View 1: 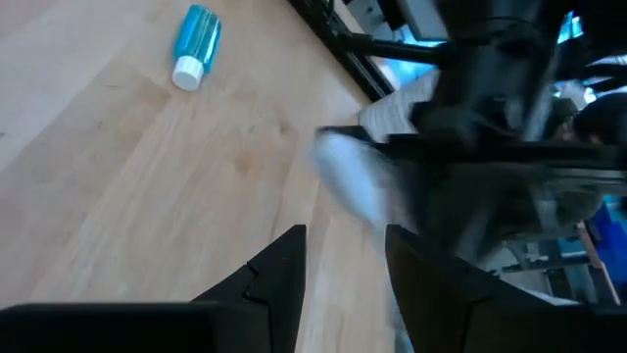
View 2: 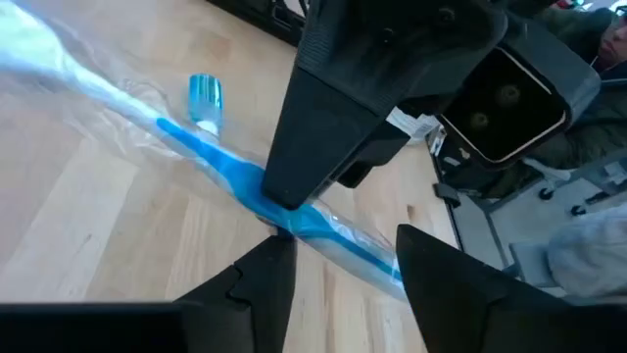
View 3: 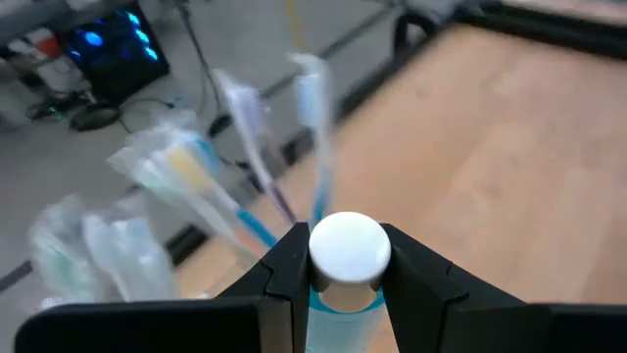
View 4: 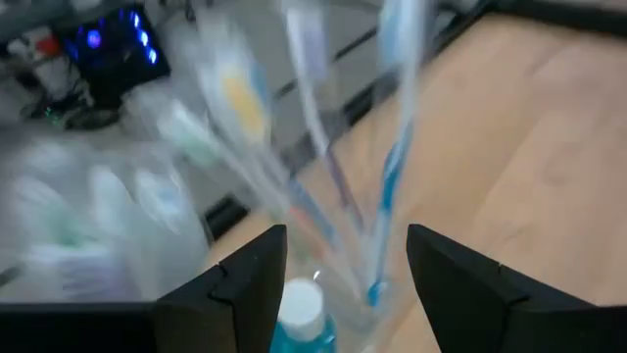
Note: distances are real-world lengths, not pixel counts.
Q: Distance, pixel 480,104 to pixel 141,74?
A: 214.3 centimetres
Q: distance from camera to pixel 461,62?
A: 42.9 centimetres
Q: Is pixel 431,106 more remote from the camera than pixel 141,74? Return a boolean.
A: false
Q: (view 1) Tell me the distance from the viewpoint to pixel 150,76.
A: 25.8 centimetres
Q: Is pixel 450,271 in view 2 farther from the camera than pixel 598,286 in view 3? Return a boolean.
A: false
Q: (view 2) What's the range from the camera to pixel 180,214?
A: 26.8 centimetres
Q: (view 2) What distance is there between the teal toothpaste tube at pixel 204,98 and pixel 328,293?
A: 23.5 centimetres
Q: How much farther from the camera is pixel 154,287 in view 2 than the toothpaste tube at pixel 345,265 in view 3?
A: 14.7 centimetres
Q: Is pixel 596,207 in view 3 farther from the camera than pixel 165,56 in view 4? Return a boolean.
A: false
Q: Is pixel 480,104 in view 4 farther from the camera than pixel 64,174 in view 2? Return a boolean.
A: true
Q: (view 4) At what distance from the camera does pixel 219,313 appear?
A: 5.4 centimetres
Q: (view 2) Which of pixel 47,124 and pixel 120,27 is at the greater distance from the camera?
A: pixel 120,27
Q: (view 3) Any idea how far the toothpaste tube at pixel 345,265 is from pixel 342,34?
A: 236.0 centimetres
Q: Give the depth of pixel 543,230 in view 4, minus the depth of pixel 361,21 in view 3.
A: -203.3 centimetres
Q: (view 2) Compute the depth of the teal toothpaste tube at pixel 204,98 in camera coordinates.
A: 33.2 centimetres
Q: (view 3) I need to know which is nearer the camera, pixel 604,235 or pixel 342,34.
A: pixel 604,235
